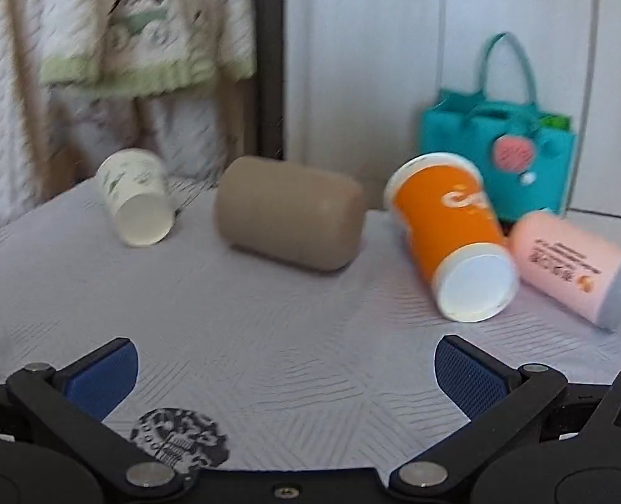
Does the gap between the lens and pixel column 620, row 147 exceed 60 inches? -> No
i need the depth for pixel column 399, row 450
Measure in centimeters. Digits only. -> 21.6
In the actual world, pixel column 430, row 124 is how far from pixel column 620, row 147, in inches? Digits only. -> 20.4
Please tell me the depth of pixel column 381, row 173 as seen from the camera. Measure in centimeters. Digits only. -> 107.3
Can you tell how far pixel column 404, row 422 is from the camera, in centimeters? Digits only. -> 23.2
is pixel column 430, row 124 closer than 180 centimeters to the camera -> Yes
